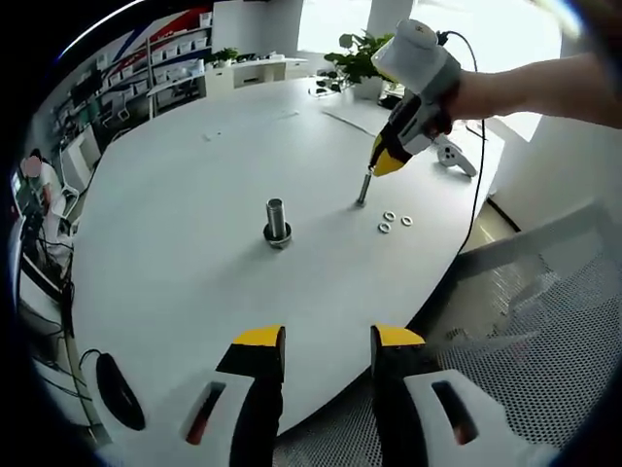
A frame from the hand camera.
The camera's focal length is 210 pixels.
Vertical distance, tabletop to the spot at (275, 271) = 0.0 cm.
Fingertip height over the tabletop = 9.8 cm.
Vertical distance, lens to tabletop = 22.7 cm.
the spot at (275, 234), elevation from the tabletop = 2.4 cm.
